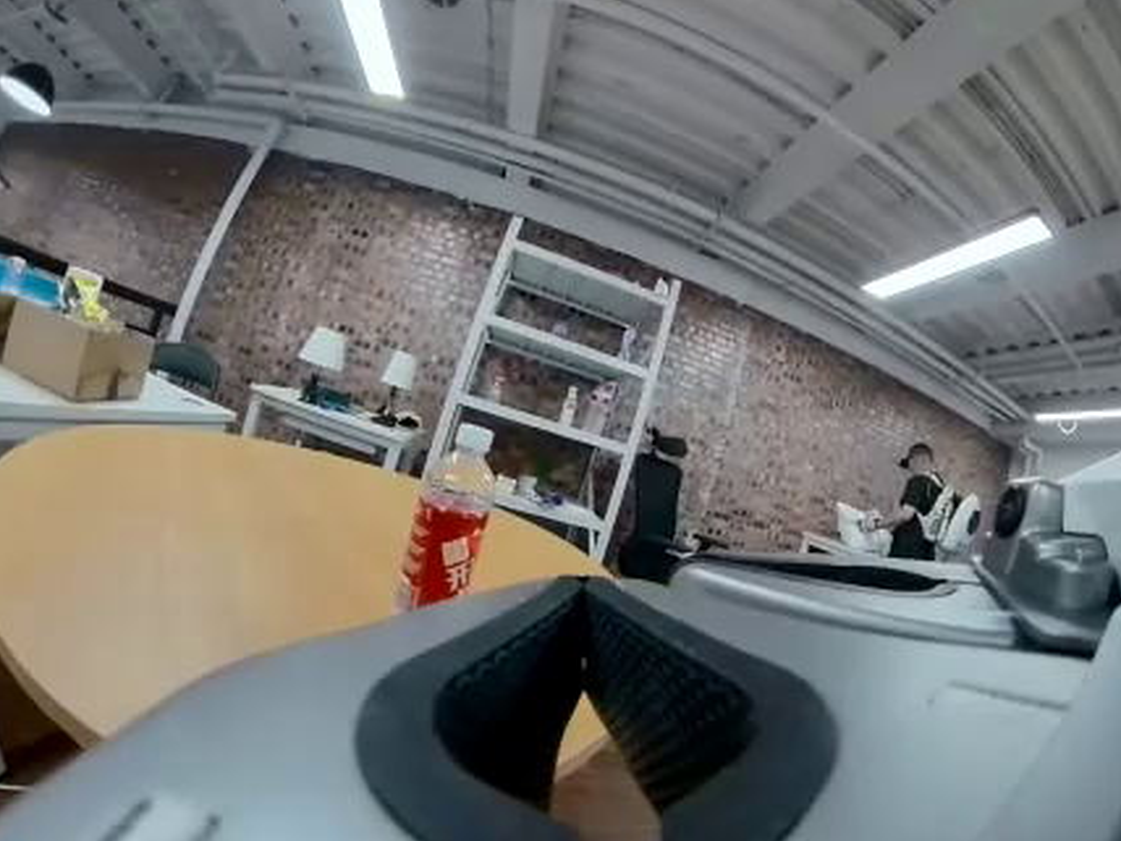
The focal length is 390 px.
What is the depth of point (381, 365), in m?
2.408
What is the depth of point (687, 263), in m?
2.851
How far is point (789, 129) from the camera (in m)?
1.870
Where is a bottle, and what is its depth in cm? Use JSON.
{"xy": [454, 504], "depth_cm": 30.2}
